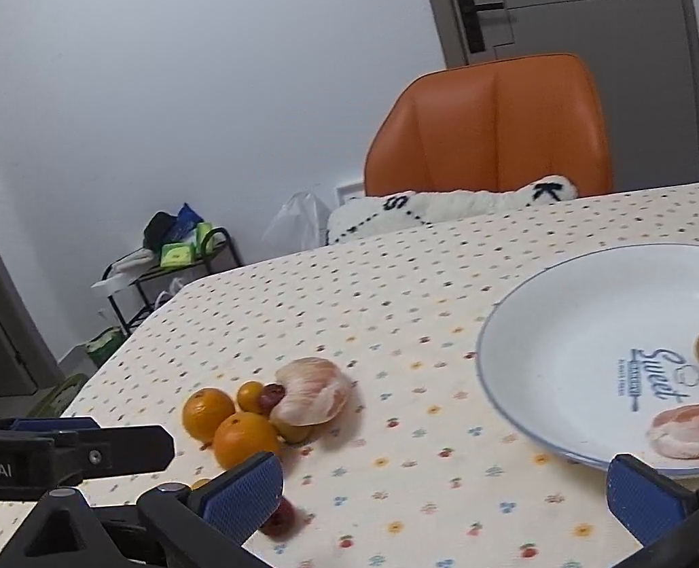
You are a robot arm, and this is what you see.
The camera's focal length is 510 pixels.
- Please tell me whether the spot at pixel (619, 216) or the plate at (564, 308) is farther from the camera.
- The spot at pixel (619, 216)
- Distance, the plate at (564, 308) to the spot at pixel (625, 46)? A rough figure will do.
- 1541 mm
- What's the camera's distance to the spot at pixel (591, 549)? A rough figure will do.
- 172 mm
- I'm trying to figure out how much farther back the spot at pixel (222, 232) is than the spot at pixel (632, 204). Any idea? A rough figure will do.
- 1557 mm
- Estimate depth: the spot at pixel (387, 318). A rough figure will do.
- 412 mm
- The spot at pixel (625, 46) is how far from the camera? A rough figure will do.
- 1372 mm
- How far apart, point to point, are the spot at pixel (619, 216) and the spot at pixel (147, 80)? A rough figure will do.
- 1947 mm
